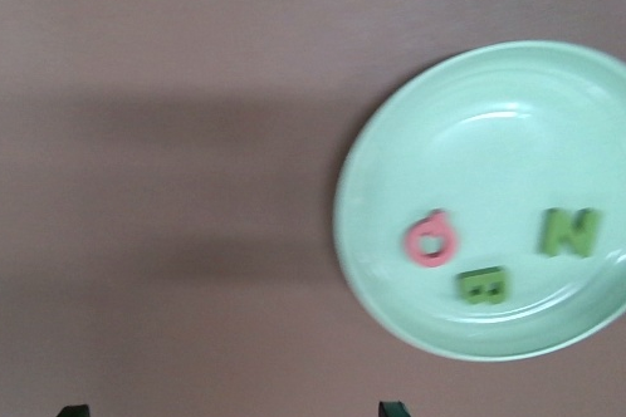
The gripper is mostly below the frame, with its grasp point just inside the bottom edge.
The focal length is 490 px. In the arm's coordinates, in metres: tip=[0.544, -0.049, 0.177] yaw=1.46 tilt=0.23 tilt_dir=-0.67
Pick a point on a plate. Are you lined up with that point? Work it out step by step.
Plate: at (503, 96)
Where the gripper would land: (280, 242)
Error right in the picture ≈ 0.133 m
Error up in the picture ≈ 0.096 m
Picture right, in the arm's axes = (cos(yaw), sin(yaw)) = (cos(1.46), sin(1.46)) = (0.111, 0.994)
Picture up, in the arm's axes = (-sin(yaw), cos(yaw)) = (-0.994, 0.111)
Move = error right × picture right + error up × picture up = 0.133 × (0.111, 0.994) + 0.096 × (-0.994, 0.111) = (-0.081, 0.143) m
New position = tip + move = (0.544, -0.049) + (-0.081, 0.143) = (0.463, 0.094) m
Distance to move = √((-0.081)² + 0.143²) = 0.164 m
Lined up (within 0.02 m)? 0.164 ≥ 0.02, so no
